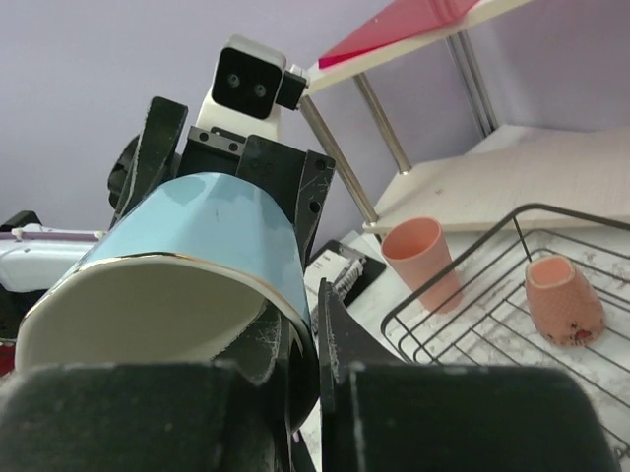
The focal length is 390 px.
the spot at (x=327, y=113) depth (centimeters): 78
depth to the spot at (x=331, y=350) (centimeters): 8
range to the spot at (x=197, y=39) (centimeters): 65
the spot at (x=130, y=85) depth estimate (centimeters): 64
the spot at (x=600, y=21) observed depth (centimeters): 56
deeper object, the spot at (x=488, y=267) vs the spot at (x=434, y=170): spot at (x=434, y=170)
